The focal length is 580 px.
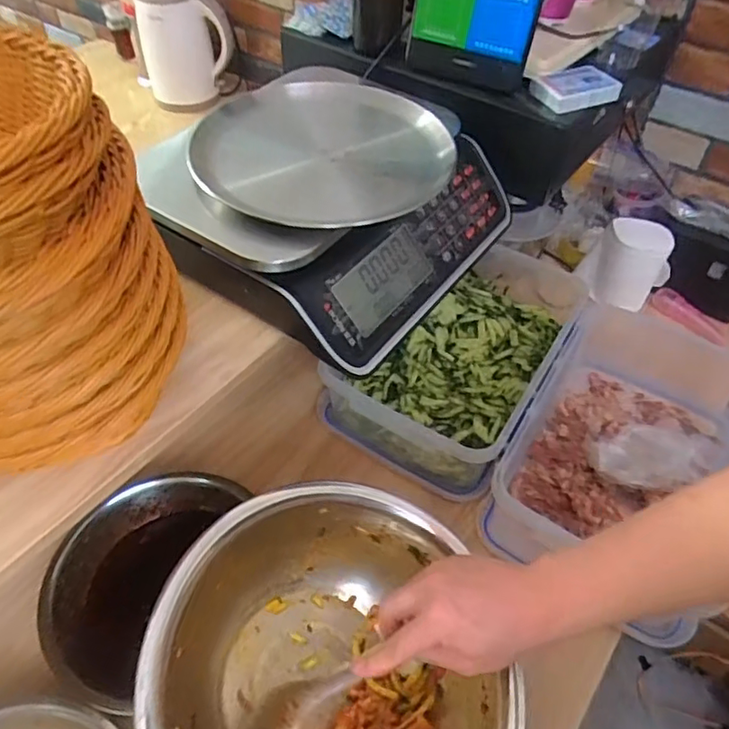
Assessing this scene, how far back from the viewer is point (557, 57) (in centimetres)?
66.3

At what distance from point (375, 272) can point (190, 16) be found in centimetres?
90.1

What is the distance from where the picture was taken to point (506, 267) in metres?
0.872

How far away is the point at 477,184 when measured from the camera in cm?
64.6

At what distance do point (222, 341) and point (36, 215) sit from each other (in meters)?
0.271

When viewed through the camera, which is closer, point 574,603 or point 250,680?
point 574,603

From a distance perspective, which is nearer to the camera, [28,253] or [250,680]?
[28,253]

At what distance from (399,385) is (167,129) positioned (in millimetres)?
897

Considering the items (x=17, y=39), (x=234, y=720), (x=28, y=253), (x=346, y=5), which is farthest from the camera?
(x=346, y=5)

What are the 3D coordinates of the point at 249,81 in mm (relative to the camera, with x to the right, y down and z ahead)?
(-252, -622, 1273)

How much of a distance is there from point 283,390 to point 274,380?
0.084ft

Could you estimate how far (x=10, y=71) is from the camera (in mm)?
353

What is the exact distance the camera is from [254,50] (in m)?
1.203

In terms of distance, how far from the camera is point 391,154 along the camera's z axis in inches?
22.64

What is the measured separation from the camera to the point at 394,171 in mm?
554

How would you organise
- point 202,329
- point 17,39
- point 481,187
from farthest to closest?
point 481,187
point 202,329
point 17,39

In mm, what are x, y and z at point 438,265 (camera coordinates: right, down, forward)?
(76, -102, 594)

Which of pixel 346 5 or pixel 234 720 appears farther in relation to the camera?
pixel 346 5

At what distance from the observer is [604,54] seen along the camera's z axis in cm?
71.0

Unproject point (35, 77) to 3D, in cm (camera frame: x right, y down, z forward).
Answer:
(-19.8, -17.3, 34.9)

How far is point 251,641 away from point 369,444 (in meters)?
0.297

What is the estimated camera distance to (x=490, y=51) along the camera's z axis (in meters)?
0.634

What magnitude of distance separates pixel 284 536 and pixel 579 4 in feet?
2.295
